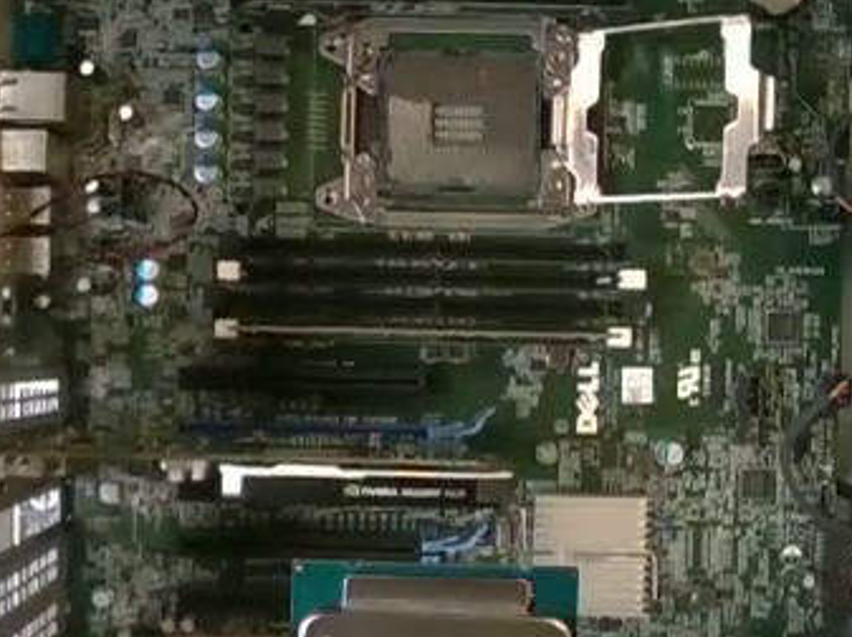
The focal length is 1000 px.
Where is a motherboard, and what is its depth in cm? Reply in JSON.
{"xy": [441, 185], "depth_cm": 36.6}
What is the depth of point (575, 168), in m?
0.359
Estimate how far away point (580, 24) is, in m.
0.365
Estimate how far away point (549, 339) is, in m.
0.369
